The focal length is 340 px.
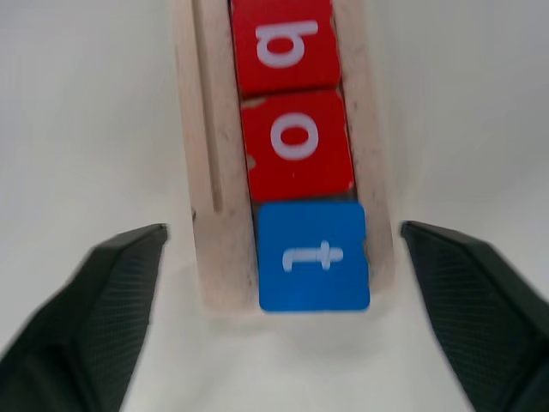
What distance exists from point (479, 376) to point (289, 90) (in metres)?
0.083

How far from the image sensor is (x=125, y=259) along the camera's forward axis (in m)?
0.073

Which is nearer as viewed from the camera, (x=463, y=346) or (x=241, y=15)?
(x=463, y=346)

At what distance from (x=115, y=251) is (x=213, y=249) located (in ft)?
0.101

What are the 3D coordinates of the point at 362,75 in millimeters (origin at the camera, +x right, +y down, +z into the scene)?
(28, -38, 100)

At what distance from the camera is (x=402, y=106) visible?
0.362 ft

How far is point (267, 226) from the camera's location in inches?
3.67

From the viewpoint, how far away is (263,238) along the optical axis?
9.3 centimetres

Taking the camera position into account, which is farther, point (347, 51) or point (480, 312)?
point (347, 51)

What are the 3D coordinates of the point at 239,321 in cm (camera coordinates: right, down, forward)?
(-0.9, 3.7, 10.7)

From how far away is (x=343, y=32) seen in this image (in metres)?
0.100

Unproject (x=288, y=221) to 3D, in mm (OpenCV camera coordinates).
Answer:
(5, 4, 93)

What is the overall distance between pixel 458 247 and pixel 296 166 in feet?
0.150

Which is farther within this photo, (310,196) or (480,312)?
(310,196)

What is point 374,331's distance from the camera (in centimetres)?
10.4

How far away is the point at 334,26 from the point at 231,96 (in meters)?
0.037

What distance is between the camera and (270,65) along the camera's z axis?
0.322 ft

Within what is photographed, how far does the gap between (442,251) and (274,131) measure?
54 millimetres

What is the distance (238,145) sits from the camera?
100 millimetres

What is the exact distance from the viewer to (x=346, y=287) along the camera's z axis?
3.56 inches

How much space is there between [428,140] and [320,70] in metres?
0.042
